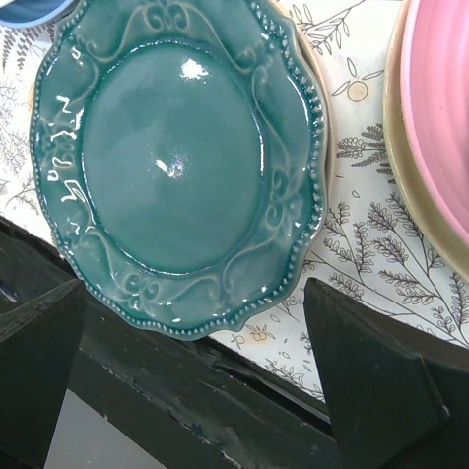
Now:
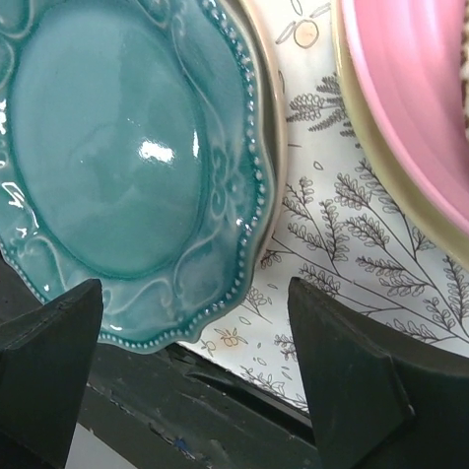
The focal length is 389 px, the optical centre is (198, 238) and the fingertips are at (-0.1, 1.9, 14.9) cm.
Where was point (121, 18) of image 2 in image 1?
[205, 60]
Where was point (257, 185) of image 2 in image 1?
[313, 205]
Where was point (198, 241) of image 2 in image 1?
[250, 246]
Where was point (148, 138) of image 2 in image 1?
[213, 158]
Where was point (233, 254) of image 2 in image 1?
[284, 258]
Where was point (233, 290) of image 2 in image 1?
[280, 288]
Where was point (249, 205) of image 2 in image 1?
[304, 220]
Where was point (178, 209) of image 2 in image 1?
[234, 218]
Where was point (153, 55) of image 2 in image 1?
[229, 93]
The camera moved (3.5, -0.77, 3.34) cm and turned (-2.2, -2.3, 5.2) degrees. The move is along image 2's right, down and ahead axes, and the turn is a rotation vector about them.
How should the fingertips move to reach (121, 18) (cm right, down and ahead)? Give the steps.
Match in image 1: (205, 60)
Lens distortion: small
With the camera's turn undone = (205, 60) rotated by (2.2, 2.3, -5.2) degrees = (204, 41)
Parallax in x = 204 - 121 = 83 px
Pixels from centre = 204 - 198 = 6 px
Depth = (focal length * move right - pixels from centre * move ahead) / parallax = (389 * 3.5 - 6 * 3.34) / 83 = (1361.5 - 20.04) / 83 = 1341.46 / 83 = 16.2 cm
Right of the camera ≈ -3.2 cm
Down from the camera ≈ -9.4 cm
From the fingertips = (right, down, depth) - fingertips = (-3.2, -9.4, 16.2) - (-0.1, 1.9, 14.9) = (-3.1, -11.3, 1.3) cm
Is that point where the fingertips would close? no
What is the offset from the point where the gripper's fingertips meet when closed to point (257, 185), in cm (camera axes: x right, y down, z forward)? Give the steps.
Match in image 1: (313, 205)
Lens distortion: small
With the camera's turn undone = (313, 205) rotated by (2.2, 2.3, -5.2) degrees = (327, 178)
Parallax in x = 327 - 257 = 70 px
Pixels from centre = 327 - 198 = 129 px
Depth = (focal length * move right - pixels from centre * move ahead) / parallax = (389 * 3.5 - 129 * 3.34) / 70 = (1361.5 - 430.86) / 70 = 930.64 / 70 = 13.3 cm
Right of the camera = (x - centre x) * depth / focal length = (257 - 198) * 13.3 / 389 = 2.0 cm
Down from the camera = (y - centre y) * depth / focal length = (185 - 238) * 13.3 / 389 = -1.8 cm
From the fingertips = (right, down, depth) - fingertips = (2.0, -1.8, 13.3) - (-0.1, 1.9, 14.9) = (2.1, -3.7, -1.6) cm
Is that point where the fingertips would close? no
